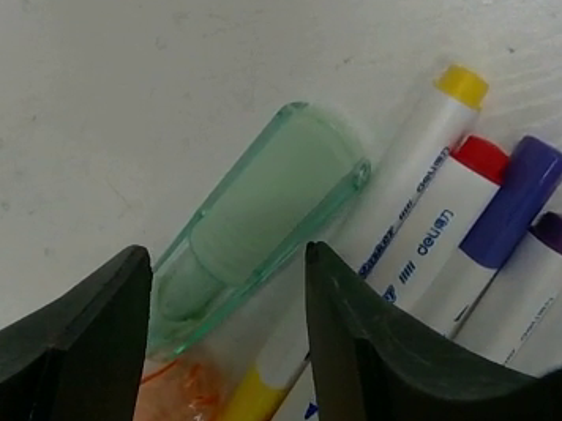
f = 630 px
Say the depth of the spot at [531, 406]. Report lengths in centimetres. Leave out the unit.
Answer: 4.1
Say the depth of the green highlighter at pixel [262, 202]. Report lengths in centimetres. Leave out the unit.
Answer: 15.5
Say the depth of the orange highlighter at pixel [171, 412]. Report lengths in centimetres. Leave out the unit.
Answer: 17.7
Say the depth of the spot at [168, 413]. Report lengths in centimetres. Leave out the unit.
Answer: 17.8
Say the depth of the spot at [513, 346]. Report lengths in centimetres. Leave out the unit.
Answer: 14.9
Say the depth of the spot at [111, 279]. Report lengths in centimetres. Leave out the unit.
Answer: 11.8
